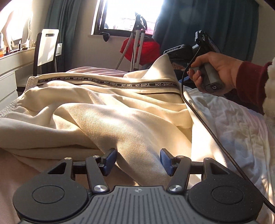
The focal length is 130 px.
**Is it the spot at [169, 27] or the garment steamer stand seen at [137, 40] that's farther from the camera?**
The spot at [169, 27].

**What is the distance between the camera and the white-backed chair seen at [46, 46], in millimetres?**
~813 mm.

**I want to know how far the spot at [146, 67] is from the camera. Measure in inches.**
~54.1 in.

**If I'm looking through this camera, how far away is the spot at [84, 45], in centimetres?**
~138.2 cm.

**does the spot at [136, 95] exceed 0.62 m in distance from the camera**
No.

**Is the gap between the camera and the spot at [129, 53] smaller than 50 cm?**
No.

